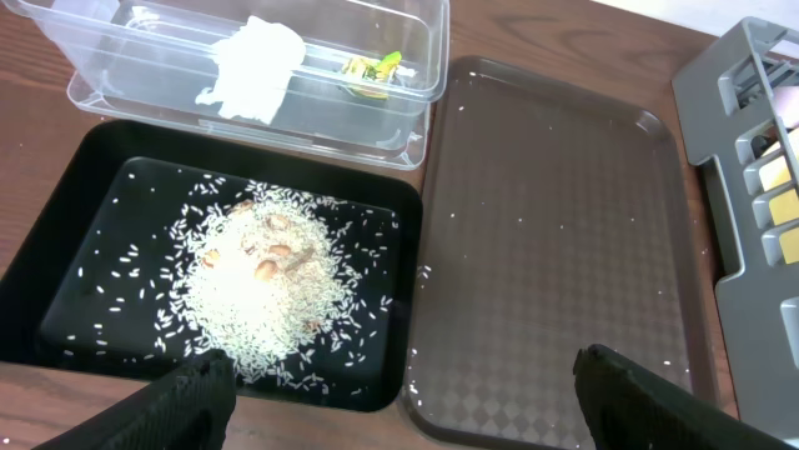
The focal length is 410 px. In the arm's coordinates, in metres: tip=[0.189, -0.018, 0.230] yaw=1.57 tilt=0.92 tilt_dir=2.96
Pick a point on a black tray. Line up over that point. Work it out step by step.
Black tray: pixel (109, 211)
Where the gripper would land: (326, 401)
Error right in the image: about -0.187 m
Error up in the image: about 0.136 m
Image right, in the arm's axes = (cos(yaw), sin(yaw)) = (cos(1.57), sin(1.57)) = (0.001, 1.000)
Image up, in the arm's axes = (-sin(yaw), cos(yaw)) = (-1.000, 0.001)
Move = error right * image right + error up * image up = -0.187 * (0.001, 1.000) + 0.136 * (-1.000, 0.001) = (-0.136, -0.187) m
Target = tip + move = (0.189, -0.018) + (-0.136, -0.187) = (0.053, -0.205) m
Distance to move = sqrt((-0.136)^2 + (-0.187)^2) = 0.231 m
Lined up already (within 0.02 m)? 0.231 >= 0.02, so no
